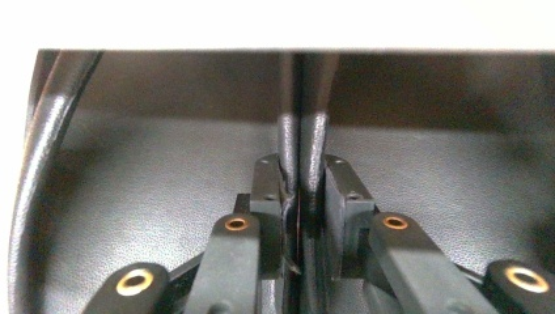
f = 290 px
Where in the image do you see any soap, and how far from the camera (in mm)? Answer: not in view
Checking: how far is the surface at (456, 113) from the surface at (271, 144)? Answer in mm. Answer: 82 mm
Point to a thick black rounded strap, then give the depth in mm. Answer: (37, 170), 93 mm
